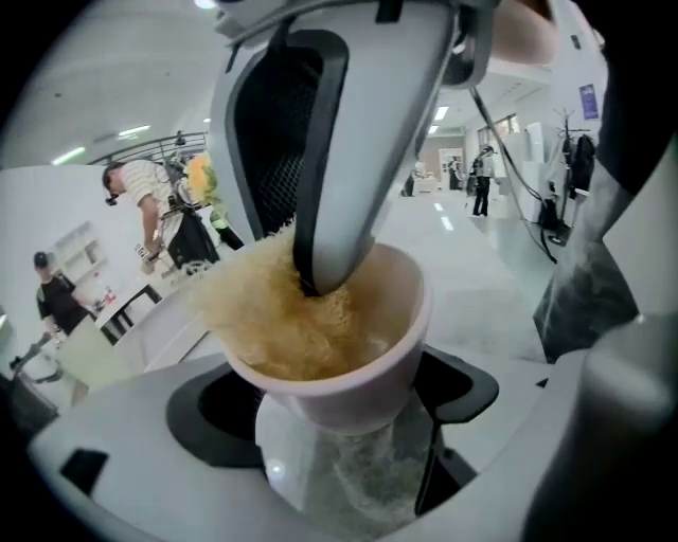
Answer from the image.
In camera coordinates, point (455, 273) has a depth of 177 mm.
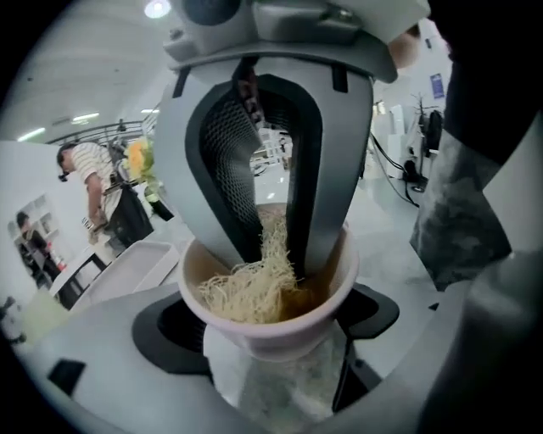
In camera coordinates, point (182, 203) has a depth of 57 mm.
